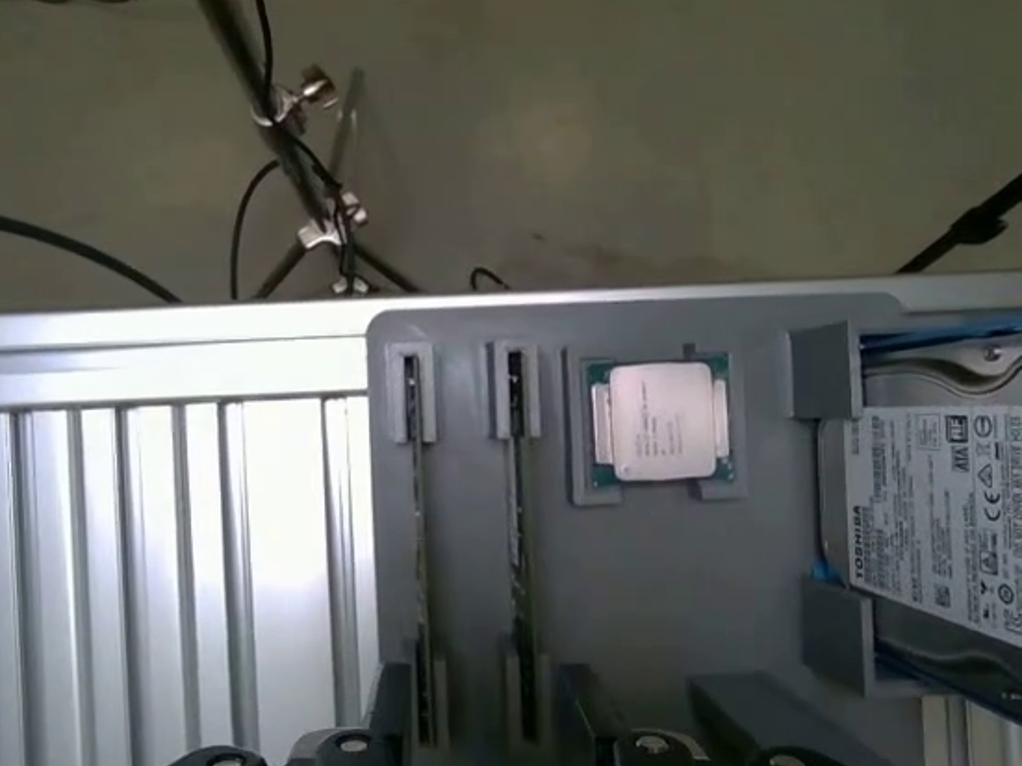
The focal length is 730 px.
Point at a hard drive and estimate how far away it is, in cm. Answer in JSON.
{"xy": [950, 531], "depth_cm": 20.6}
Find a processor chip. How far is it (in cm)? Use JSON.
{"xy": [657, 423], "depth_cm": 26.3}
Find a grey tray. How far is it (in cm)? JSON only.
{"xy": [653, 587], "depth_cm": 27.6}
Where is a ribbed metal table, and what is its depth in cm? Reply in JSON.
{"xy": [151, 570], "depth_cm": 28.0}
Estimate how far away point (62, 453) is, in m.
0.279
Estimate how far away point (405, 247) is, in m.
1.141
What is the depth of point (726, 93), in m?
1.170
